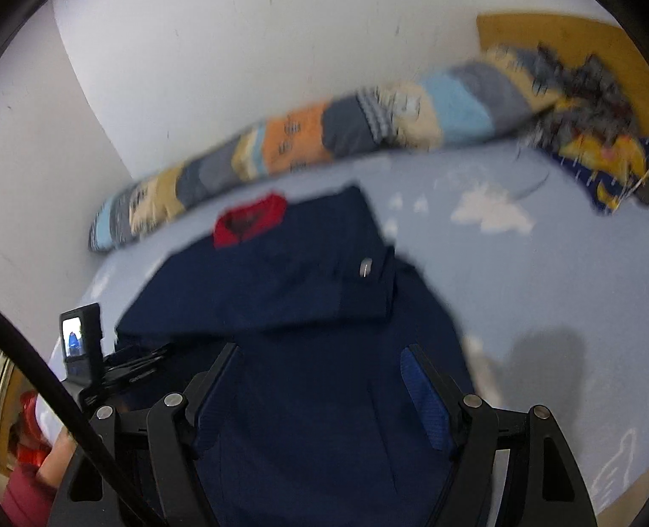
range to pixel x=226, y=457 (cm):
20.0
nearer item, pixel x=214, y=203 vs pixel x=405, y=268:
pixel x=405, y=268
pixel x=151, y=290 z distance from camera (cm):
45.2
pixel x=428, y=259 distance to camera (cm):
31.4
